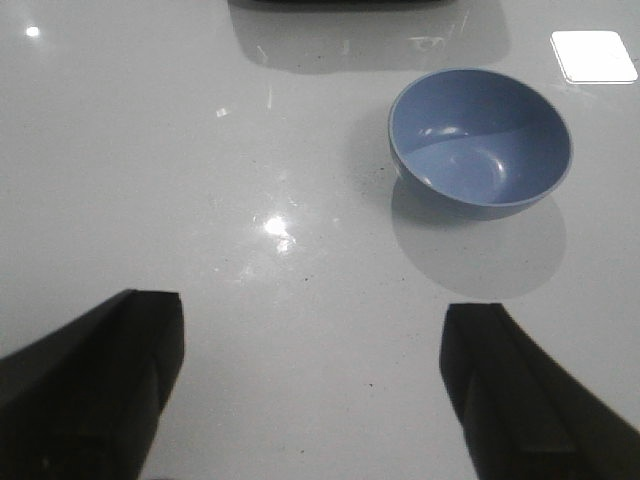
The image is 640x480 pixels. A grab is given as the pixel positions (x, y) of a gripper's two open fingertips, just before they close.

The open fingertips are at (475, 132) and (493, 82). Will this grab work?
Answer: Yes

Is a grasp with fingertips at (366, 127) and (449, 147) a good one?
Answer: Yes

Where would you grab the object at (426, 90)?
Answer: [[425, 242], [445, 185]]

